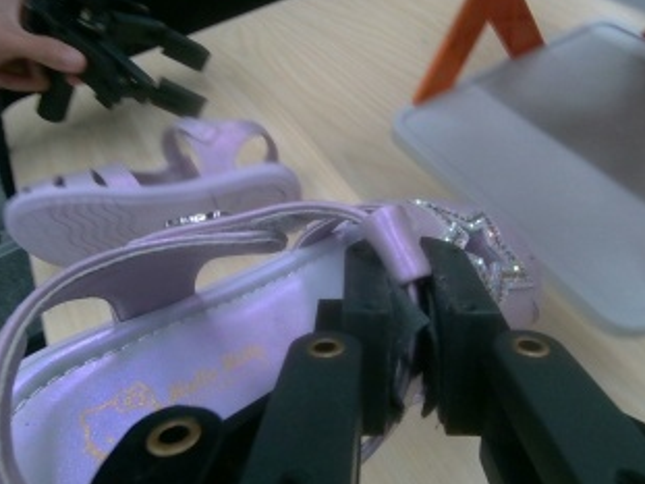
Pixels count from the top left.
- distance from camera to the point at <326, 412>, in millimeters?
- From the lens, the point at <326, 412> is about 58 millimeters away.
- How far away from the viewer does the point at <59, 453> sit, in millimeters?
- The point at <59, 453> appears at a camera distance of 101 millimeters.
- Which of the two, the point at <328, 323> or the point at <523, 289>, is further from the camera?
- Of the point at <328, 323> and the point at <523, 289>, the one sitting further away is the point at <523, 289>.
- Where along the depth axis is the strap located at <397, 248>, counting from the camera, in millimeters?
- In camera coordinates, the strap located at <397, 248> has a depth of 98 millimeters.
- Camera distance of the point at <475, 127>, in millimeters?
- In camera coordinates, the point at <475, 127> has a depth of 349 millimeters.
